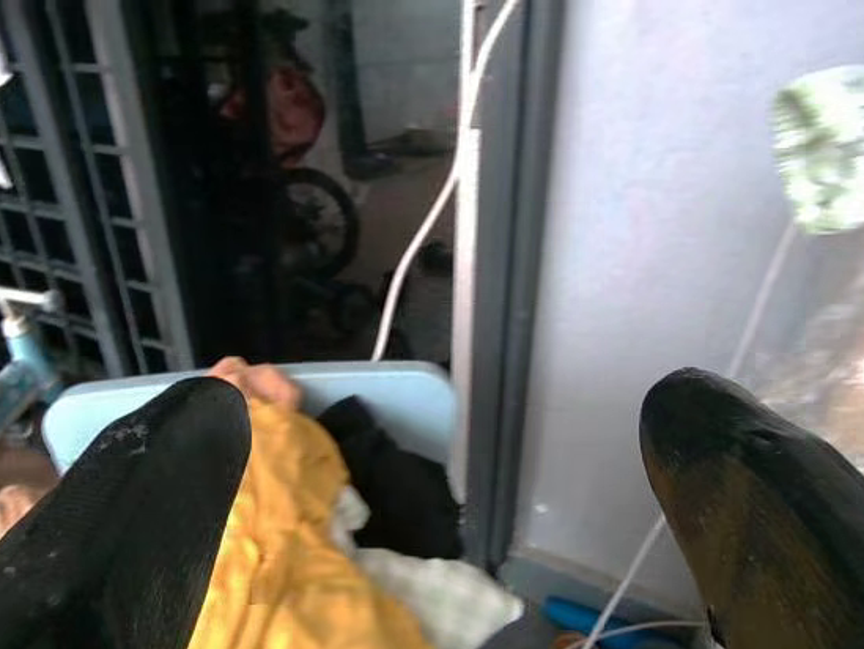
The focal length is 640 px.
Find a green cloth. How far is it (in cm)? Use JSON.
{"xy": [841, 117], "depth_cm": 32.6}
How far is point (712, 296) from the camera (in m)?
0.80
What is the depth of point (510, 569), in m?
1.13
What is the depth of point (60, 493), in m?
0.07
